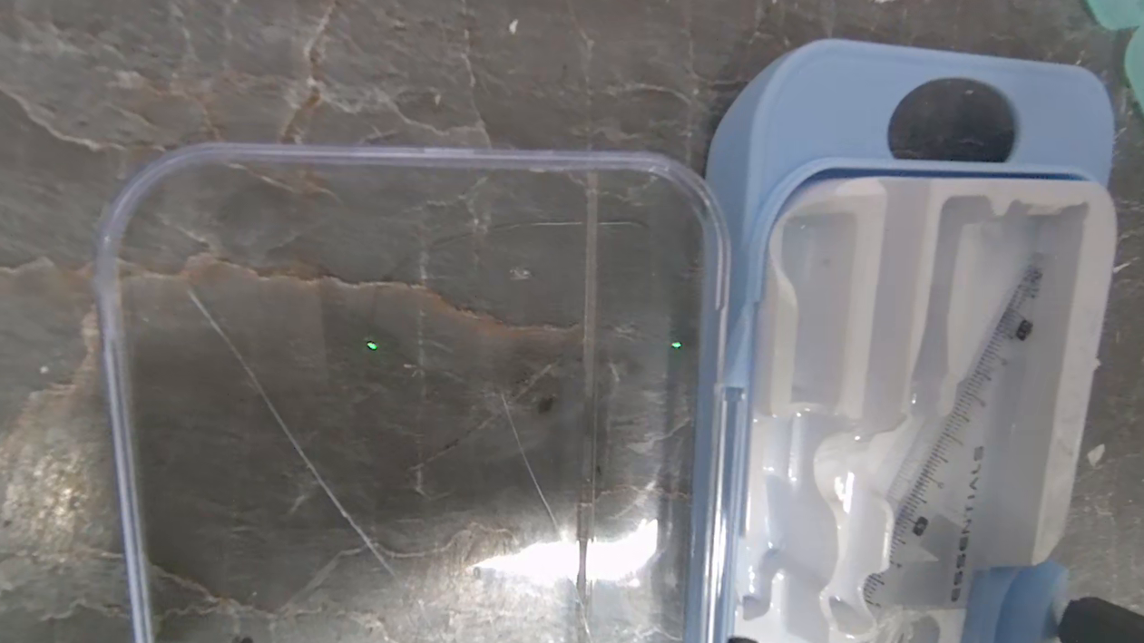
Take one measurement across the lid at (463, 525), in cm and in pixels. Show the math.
Actual size ≈ 11.3 cm
Edges: (123, 523), (712, 528)
Size in the image = √((712 - 123)² + (528 - 523)²) = 589 px
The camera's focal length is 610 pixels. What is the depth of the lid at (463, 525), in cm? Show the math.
Depth = focal length · actual size / size in the image = 610 · 11.3 / 589 = 11.7 cm
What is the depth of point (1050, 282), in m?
0.13
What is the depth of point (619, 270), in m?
0.12
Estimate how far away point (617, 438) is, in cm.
12.6
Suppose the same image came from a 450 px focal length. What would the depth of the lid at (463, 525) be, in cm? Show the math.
Depth = focal length · actual size / size in the image = 450 · 11.3 / 589 = 8.6 cm
